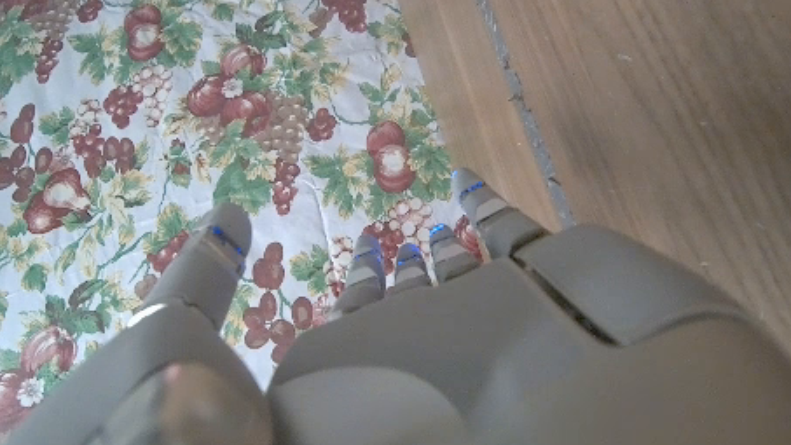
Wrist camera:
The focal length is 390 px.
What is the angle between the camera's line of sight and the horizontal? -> 2°
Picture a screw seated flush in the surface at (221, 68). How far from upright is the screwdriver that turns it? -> 90°
